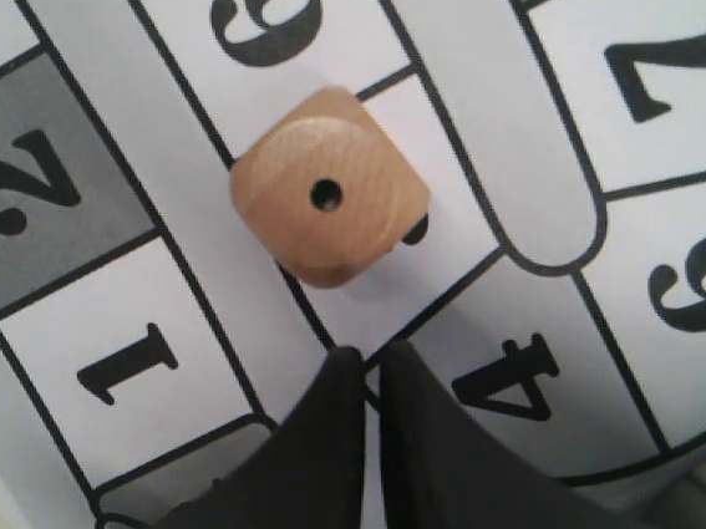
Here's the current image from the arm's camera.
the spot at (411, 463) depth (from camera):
3.0 in.
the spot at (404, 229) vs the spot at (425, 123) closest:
The spot at (404, 229).
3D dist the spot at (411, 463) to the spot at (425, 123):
3.1 in.
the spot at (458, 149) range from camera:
5.2 in.
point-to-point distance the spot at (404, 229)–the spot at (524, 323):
1.8 in.
